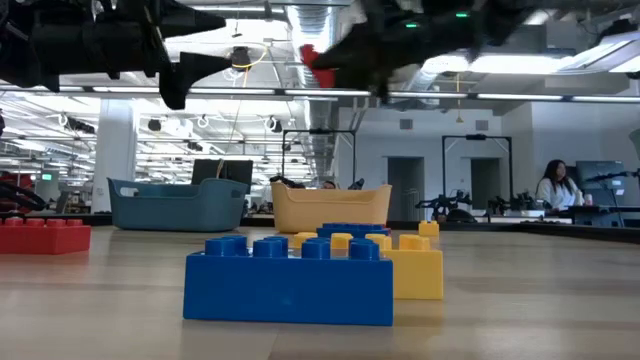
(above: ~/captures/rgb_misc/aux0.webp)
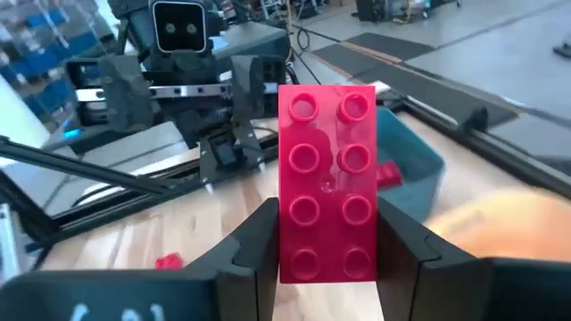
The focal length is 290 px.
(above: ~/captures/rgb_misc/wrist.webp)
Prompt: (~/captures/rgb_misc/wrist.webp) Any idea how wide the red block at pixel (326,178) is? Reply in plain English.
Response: The red block at pixel (326,178) measures 32 mm across.

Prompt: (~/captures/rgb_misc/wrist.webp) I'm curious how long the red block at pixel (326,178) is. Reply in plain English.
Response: At full length, the red block at pixel (326,178) measures close to 63 mm.

